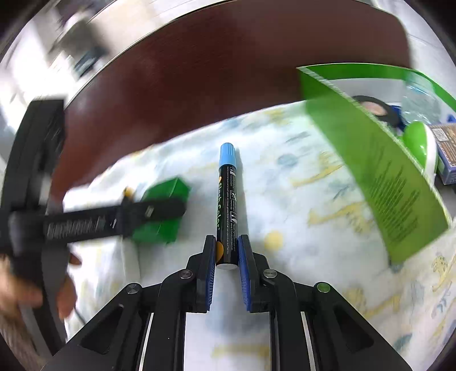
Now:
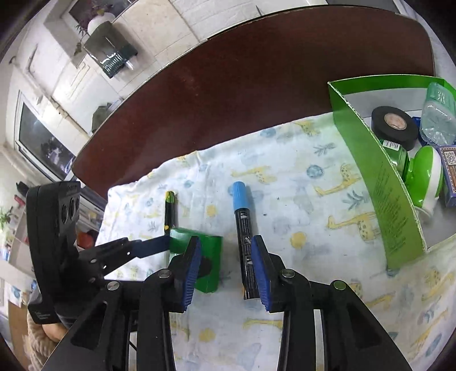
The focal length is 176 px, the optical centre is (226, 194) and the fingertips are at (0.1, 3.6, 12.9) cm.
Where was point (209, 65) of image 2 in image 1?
[170, 50]
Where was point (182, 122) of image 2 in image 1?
[141, 116]
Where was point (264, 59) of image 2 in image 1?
[230, 44]
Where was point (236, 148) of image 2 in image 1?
[196, 141]
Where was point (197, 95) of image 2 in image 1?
[156, 82]
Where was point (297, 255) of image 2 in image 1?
[276, 256]
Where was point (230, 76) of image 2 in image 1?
[192, 62]
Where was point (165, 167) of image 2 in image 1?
[119, 165]
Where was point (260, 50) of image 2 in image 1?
[225, 34]
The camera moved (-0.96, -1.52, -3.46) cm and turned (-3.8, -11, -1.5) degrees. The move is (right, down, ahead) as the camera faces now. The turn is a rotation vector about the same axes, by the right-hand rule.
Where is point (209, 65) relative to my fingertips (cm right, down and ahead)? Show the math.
Match in image 1: (170, 50)
Lens distortion: too large to triangulate
Depth ≈ 16.9 cm
Right of the camera ≈ -2.1 cm
Down from the camera ≈ -15.5 cm
Offset = (right, down, depth) − fingertips = (-2.1, -15.5, 16.9) − (0.1, 3.6, 12.9) = (-2.2, -19.1, 4.0) cm
Between the fingers? no
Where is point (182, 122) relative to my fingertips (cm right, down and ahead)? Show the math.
Match in image 1: (141, 116)
Lens distortion: too large to triangulate
Depth ≈ 24.0 cm
Right of the camera ≈ -6.6 cm
Down from the camera ≈ -10.7 cm
Offset = (right, down, depth) − fingertips = (-6.6, -10.7, 24.0) − (0.1, 3.6, 12.9) = (-6.7, -14.3, 11.1) cm
Between the fingers? no
